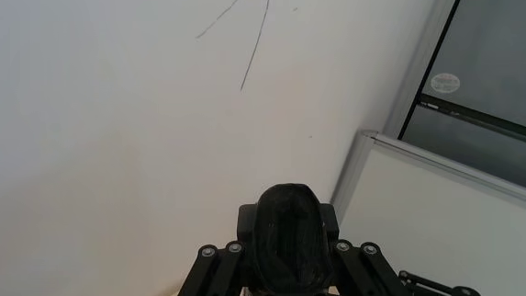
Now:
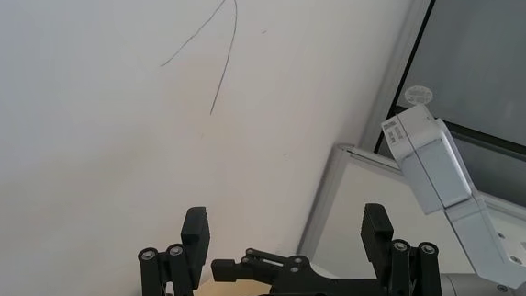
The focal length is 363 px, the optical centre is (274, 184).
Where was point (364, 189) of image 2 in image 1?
[387, 176]
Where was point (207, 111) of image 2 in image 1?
[237, 87]
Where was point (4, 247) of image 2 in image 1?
[48, 207]
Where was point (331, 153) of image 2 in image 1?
[355, 138]
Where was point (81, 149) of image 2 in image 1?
[120, 116]
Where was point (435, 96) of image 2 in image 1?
[462, 84]
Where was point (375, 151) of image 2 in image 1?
[400, 137]
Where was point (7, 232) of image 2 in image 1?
[52, 192]
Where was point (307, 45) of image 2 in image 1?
[337, 26]
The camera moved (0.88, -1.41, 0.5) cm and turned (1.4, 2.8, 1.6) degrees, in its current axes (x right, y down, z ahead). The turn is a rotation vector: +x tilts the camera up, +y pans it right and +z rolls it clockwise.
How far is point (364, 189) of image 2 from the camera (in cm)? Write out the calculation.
In image 1: (387, 176)
Lens distortion: small
With the camera's turn undone = (387, 176) rotated by (-1.4, -2.8, -1.6) degrees = (368, 182)
Parallax in y = 182 − 189 = -7 px, too small to triangulate
Estimated depth ≈ 74.5 cm
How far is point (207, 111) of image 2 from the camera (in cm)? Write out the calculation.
In image 1: (237, 87)
Lens distortion: small
With the camera's turn undone = (237, 87) rotated by (-1.4, -2.8, -1.6) degrees = (217, 97)
Parallax in y = 97 − 111 = -14 px
Pixels from centre = 97 − 184 = -87 px
Depth = (focal length × move down − pixels from centre × move ahead) / parallax = (363 × (-1.41) − (-87) × 0.5) / (-14) = (-511.83 − (-43.5)) / (-14) = -468.33 / (-14) = 33.5 cm
